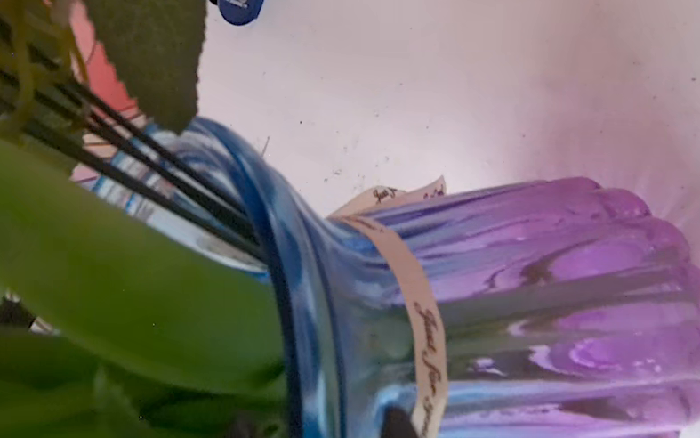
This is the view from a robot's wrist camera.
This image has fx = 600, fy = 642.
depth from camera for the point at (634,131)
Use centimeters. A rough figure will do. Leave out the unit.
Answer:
27
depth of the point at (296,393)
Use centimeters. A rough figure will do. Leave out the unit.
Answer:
10
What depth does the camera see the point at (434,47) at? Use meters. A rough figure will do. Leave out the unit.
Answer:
0.34
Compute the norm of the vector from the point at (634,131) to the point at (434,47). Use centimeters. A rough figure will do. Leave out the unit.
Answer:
12
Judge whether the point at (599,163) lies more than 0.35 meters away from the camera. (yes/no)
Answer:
No.
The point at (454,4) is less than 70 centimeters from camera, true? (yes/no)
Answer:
Yes.
